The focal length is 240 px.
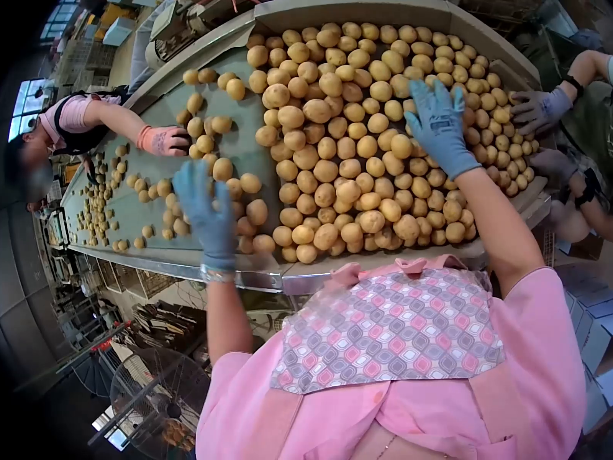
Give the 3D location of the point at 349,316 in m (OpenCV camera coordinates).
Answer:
(0.048, 0.100, 0.255)

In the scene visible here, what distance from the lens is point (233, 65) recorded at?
0.416 metres

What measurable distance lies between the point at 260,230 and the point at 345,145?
0.236m

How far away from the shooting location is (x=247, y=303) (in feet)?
3.339

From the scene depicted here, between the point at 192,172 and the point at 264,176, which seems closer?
the point at 192,172

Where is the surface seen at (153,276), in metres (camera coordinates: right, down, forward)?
(-0.953, 0.273, 1.214)

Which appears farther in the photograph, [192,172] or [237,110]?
[237,110]

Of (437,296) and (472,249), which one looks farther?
(472,249)

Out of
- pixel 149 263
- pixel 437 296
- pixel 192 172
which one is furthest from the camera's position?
pixel 149 263

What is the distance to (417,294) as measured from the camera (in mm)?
247

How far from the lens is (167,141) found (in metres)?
0.456

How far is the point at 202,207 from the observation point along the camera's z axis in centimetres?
37.5

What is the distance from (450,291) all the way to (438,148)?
24.4 cm

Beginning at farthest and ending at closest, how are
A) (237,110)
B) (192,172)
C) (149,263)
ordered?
(149,263) > (237,110) > (192,172)

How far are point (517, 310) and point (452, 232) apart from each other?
249 millimetres

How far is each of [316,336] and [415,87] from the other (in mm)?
450

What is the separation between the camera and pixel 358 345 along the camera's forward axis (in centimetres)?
21.8

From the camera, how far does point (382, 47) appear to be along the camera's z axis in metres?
0.362

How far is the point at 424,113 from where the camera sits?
343 millimetres

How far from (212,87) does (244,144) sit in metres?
0.183

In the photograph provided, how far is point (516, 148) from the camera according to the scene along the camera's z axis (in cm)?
37.2

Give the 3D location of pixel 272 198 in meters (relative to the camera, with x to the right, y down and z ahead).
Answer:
(-0.070, -0.064, 0.478)

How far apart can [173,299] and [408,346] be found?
2.745m
